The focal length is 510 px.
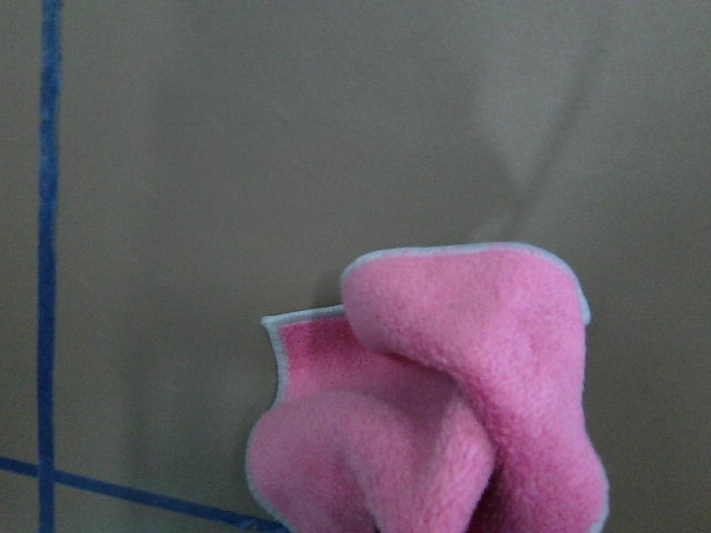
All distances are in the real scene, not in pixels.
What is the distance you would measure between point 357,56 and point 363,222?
7.2 centimetres

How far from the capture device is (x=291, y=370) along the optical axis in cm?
24.7

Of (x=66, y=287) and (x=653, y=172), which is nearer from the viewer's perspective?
(x=653, y=172)

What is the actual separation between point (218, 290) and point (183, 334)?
33 millimetres

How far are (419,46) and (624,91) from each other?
8.7 centimetres

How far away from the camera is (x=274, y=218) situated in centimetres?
24.2

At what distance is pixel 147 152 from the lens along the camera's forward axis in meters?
0.24

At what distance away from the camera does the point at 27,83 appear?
0.23 metres

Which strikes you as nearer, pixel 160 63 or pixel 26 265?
pixel 160 63

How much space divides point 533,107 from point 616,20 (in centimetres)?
4.4

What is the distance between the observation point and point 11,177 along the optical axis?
0.25 m

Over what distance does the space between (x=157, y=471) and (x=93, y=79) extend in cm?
21.3

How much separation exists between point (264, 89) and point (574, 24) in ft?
0.43

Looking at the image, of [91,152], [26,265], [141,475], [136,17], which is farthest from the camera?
[141,475]

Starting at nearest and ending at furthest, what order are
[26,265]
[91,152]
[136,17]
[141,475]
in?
1. [136,17]
2. [91,152]
3. [26,265]
4. [141,475]

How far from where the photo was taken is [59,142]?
0.24 metres

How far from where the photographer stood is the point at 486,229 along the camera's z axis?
23.5cm

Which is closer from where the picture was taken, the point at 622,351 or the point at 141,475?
the point at 622,351

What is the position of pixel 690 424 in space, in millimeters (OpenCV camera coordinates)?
(167, 80, 257)

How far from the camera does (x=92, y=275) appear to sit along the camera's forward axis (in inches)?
10.25

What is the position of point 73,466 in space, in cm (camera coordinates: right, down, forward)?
(-16.6, 11.9, 30.0)

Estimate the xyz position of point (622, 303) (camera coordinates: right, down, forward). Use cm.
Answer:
(12.4, 1.8, 24.0)

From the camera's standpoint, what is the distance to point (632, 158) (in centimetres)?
21.9
